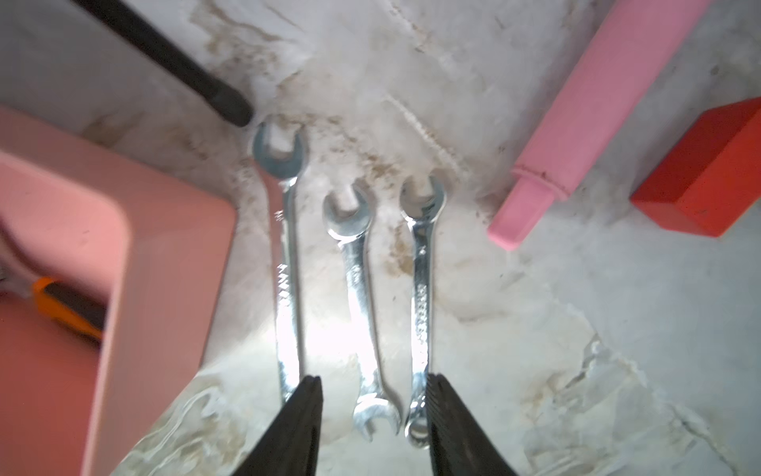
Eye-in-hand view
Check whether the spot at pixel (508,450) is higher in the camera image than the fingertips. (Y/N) N.
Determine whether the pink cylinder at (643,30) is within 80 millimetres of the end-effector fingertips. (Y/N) N
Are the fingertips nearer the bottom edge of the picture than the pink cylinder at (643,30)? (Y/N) Y.
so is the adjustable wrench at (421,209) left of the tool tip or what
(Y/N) N
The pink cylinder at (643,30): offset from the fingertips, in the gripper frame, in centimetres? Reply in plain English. In gripper coordinates, the offset from the fingertips to the pink cylinder at (643,30) is 12.2 centimetres right, 11.2 centimetres up and 8.7 centimetres forward.
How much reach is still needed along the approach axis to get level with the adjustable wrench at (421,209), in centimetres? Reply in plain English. The fingertips would come level with the adjustable wrench at (421,209) after a forward move of 9.9 centimetres.
